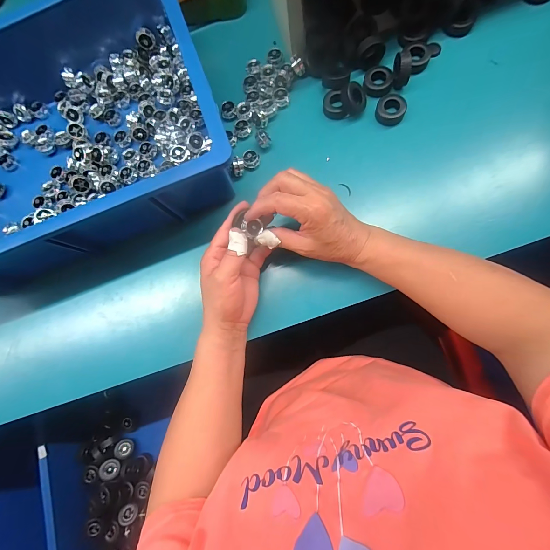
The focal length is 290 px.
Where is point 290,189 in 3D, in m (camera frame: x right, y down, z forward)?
(0.016, -0.088, 0.294)

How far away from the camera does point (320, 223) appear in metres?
0.28

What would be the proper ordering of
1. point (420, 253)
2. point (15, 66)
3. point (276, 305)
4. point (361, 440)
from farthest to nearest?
point (15, 66), point (276, 305), point (420, 253), point (361, 440)

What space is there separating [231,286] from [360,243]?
5.73 inches

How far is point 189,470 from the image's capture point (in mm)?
288

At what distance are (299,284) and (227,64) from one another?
0.43 meters

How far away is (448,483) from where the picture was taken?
178mm

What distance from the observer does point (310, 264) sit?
0.38 m

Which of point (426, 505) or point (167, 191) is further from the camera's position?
point (167, 191)

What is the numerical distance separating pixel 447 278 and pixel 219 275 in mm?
233

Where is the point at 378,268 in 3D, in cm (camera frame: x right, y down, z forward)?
(11.3, -0.7, 31.2)

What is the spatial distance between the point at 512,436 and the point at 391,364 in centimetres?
18.5

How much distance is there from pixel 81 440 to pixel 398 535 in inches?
26.28

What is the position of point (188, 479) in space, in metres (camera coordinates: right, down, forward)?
(-0.086, 0.203, 0.285)

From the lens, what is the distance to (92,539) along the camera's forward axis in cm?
55.6

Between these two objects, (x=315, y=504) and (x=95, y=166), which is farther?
(x=95, y=166)

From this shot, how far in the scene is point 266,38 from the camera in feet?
1.68

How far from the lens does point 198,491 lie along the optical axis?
28.2 cm

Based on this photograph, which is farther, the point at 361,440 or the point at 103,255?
the point at 103,255

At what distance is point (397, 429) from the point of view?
224 millimetres

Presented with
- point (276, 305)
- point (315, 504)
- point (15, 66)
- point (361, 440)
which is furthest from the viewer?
point (15, 66)

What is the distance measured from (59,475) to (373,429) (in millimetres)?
651

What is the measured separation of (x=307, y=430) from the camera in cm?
27.5
